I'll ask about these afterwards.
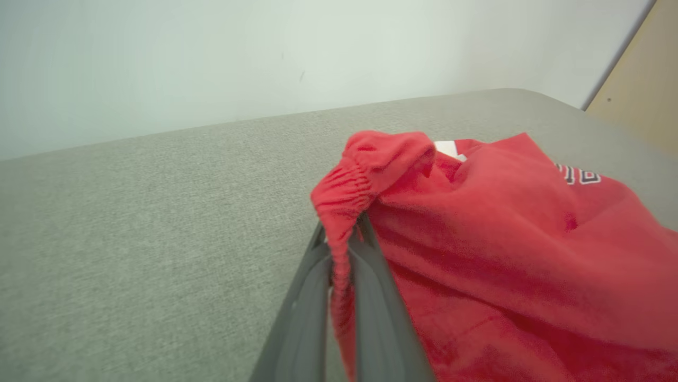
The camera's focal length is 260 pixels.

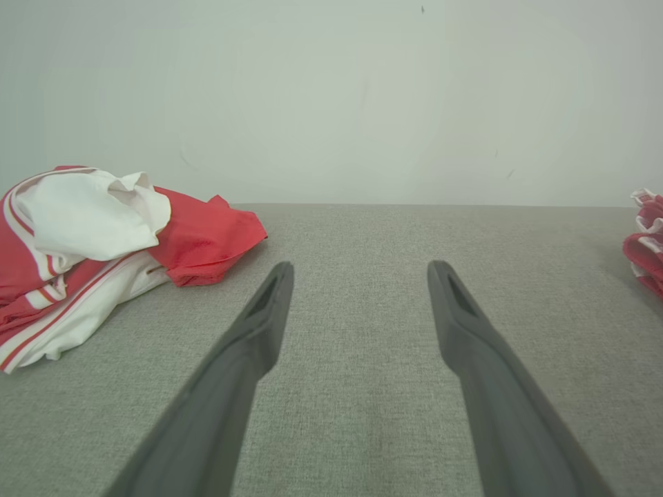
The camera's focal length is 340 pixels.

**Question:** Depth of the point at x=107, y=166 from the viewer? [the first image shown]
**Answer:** ~0.214 m.

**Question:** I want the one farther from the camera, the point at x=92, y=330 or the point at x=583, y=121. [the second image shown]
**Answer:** The point at x=583, y=121.

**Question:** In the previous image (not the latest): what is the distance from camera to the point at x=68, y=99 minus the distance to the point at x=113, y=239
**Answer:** ~0.171 m.

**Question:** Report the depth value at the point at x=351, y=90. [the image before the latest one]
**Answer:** ~0.520 m.

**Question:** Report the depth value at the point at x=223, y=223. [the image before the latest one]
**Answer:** ~0.174 m.

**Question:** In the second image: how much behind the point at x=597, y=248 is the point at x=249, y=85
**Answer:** ~0.235 m.

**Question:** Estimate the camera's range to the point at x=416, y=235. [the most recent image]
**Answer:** ~0.367 m.

